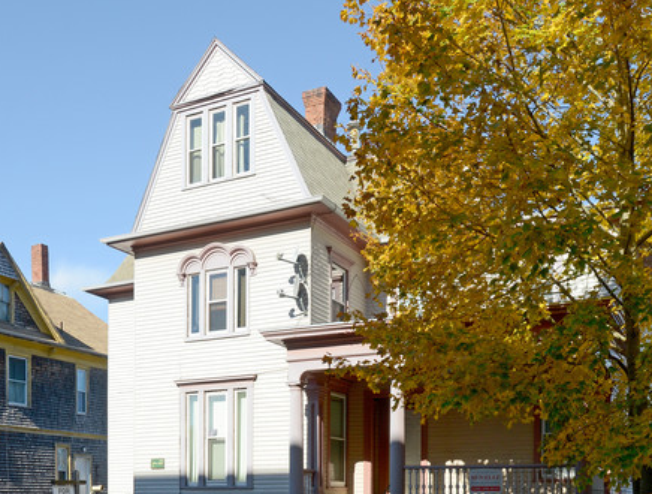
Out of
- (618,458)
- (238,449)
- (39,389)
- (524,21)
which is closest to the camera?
(618,458)

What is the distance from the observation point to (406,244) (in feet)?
40.6

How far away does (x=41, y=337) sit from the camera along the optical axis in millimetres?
34878

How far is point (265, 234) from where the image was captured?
76.9 ft

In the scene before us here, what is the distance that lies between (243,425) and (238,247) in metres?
4.59

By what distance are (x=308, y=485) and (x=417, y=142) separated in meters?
12.3

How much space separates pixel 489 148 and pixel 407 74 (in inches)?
68.5

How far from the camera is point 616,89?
1120 centimetres

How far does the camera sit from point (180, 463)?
929 inches

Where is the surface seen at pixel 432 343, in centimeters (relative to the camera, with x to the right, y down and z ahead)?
(137, 124, 1152)

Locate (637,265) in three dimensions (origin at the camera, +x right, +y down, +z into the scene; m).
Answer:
(3.71, 0.22, 10.61)

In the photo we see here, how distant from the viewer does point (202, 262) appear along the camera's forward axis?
24308 millimetres

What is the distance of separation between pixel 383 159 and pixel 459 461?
38.8 ft

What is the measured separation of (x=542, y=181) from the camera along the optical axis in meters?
9.76

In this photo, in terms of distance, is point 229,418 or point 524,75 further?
point 229,418

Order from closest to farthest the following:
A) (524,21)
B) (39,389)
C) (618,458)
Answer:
(618,458) < (524,21) < (39,389)

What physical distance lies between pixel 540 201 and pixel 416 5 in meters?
2.95

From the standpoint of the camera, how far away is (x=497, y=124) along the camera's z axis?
10.6m

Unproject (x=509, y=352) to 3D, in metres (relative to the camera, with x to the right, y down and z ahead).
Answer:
(2.28, 1.31, 11.12)

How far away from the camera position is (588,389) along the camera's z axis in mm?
11235

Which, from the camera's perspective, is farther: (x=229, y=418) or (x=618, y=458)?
(x=229, y=418)

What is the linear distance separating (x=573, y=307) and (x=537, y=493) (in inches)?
359
